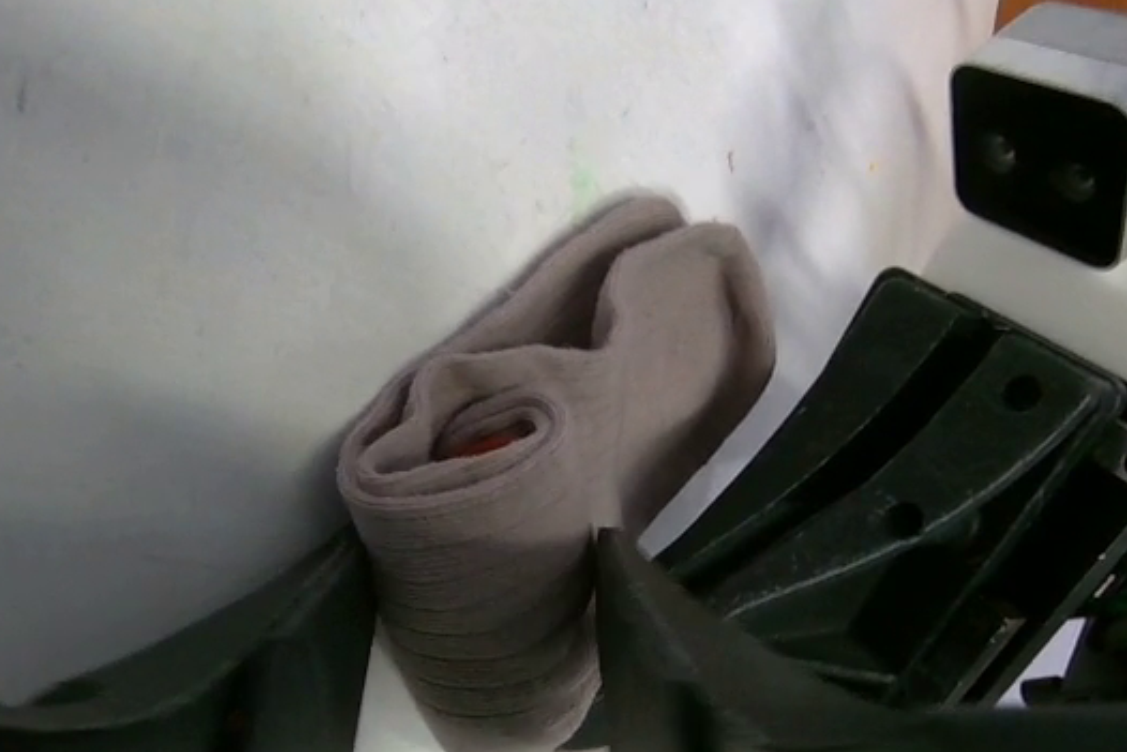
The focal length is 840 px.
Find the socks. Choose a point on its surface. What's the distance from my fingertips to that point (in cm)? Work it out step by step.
Where the fingertips would meet: at (482, 542), depth: about 14.9 cm
Socks: at (502, 568), depth: about 13.6 cm
Ahead = object depth - fingertip depth = 13.6 - 14.9 = -1.3 cm
Right of the fingertips: about 0.4 cm
Down from the fingertips: about 0.3 cm
Straight-line distance = sqrt(ahead^2 + right^2 + down^2) = sqrt((-1.3)^2 + 0.4^2 + 0.3^2) = 1.4 cm
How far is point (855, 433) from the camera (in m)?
0.177
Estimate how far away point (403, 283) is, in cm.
14.3
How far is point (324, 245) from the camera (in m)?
0.128
